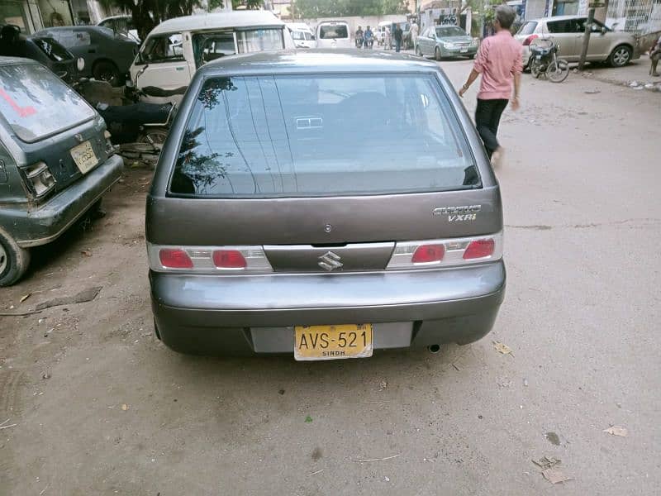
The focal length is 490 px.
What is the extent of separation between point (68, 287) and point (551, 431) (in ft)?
11.3

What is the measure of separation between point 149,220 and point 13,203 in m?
2.02

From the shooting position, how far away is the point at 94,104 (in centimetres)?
741

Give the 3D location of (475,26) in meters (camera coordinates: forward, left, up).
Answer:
(34.12, -10.07, 15.36)

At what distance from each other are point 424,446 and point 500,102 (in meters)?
4.77

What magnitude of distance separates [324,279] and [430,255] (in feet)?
1.65

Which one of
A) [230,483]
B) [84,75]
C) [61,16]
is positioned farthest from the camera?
[61,16]

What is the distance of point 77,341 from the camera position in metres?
3.08

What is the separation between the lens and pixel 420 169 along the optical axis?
2307 mm

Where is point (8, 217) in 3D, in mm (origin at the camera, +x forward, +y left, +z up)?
(3561, 2333, 219)

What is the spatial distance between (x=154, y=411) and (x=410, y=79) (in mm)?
2157

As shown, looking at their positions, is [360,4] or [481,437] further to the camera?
[360,4]

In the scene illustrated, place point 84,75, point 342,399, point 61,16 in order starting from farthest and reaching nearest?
point 61,16 > point 84,75 > point 342,399

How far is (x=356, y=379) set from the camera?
8.77 feet

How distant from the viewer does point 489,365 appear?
2.78m

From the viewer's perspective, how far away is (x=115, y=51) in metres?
13.3

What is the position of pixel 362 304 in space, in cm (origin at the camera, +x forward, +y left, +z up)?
(215, -14, -25)

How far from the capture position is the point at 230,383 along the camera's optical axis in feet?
8.73

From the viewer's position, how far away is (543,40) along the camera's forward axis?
15.0 meters

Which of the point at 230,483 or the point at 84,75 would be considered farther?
the point at 84,75

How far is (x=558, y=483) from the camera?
2.04m

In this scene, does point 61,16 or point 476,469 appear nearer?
point 476,469

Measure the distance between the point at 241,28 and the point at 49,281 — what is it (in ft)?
20.5
